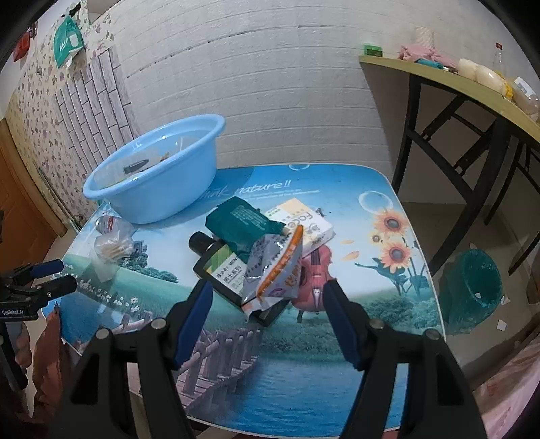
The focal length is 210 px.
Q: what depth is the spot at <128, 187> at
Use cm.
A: 18.3 cm
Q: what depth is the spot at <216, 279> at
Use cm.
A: 17.2 cm
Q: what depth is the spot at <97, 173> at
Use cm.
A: 23.5 cm
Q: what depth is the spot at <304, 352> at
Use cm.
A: 13.8 cm
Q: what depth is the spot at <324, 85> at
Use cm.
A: 56.5 cm
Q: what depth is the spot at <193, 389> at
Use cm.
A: 12.0 cm
